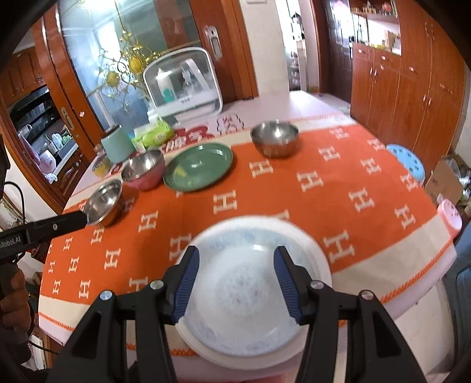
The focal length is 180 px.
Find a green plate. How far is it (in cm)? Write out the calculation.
Position in the image: (202, 165)
Endpoints: (164, 183), (231, 151)
Apparent size = sqrt((231 - 164)^2 + (183 - 151)^2) = 74 px
True size ≈ 17.5 cm
Distance from the camera = focal length * true size / apparent size = 180 * 17.5 / 74 = 42.6 cm
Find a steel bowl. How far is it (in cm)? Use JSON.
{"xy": [275, 132], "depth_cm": 40.4}
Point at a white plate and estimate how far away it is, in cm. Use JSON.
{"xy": [238, 322], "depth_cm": 20.5}
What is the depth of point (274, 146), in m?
0.357
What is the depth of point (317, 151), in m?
0.392
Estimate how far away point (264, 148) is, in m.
0.373
